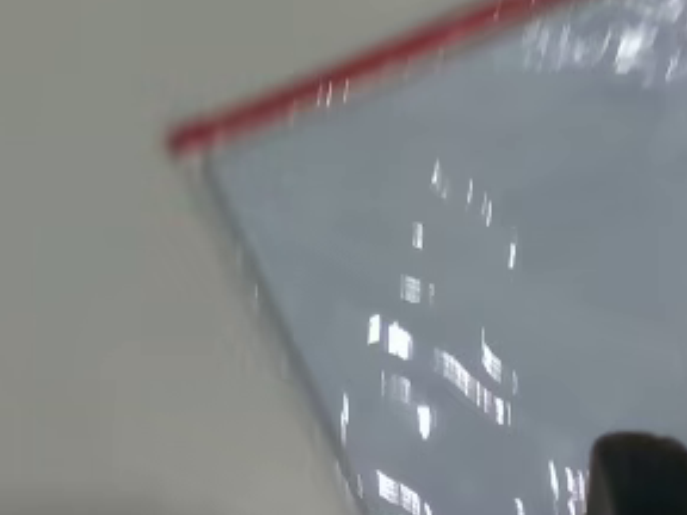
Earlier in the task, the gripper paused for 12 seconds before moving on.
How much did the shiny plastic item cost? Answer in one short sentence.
I can't tell its price from the photo.
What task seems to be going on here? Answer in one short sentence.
The gripper seems to be handling or moving toward a plastic bag, but the exact goal isn't clear.
For this image, determine the depth of the spot at pixel (156, 239). [m] Number only.
0.536
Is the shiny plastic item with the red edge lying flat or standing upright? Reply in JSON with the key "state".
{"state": "lying flat"}
What distance separates the bag near (604, 237) from the camera, in m? Number only.
0.562
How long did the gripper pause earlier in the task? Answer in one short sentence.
The gripper paused for 12 seconds.
